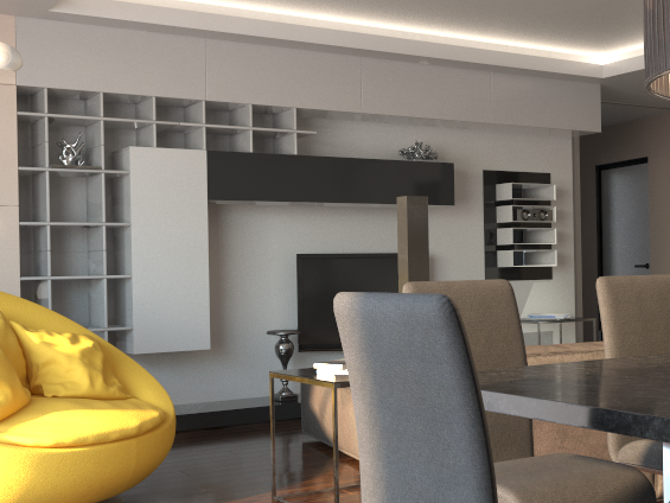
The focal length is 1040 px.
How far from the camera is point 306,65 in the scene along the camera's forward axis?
7.25m

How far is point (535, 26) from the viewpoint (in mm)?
7289

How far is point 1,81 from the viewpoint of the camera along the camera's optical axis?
6353 millimetres

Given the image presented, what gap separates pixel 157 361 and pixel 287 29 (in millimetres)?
2348

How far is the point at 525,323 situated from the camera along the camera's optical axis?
26.7ft

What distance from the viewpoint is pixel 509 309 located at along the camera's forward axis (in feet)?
9.63

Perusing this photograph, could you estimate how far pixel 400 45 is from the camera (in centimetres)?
735

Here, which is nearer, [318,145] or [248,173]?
[248,173]

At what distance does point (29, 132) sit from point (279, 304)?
1.99 metres

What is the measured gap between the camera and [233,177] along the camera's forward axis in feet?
22.9

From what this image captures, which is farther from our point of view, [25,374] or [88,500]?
[25,374]

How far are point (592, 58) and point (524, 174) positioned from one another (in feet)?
3.60

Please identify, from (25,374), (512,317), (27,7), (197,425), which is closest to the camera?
(512,317)

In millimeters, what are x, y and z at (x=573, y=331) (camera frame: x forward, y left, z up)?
(8801, -2045, -690)

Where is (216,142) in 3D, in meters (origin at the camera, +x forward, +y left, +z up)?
(7.33, 0.79, 0.74)

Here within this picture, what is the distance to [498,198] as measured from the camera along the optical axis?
8.41 meters

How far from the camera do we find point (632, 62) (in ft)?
26.0

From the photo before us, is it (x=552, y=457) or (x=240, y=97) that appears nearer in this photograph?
(x=552, y=457)

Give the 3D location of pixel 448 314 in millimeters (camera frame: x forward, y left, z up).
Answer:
(1542, -169, -94)

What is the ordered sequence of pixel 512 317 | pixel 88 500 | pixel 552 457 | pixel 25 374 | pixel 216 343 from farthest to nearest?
pixel 216 343, pixel 25 374, pixel 88 500, pixel 512 317, pixel 552 457

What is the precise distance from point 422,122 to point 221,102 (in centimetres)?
168

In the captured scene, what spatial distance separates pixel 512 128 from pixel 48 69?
141 inches

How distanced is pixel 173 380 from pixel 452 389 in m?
5.78
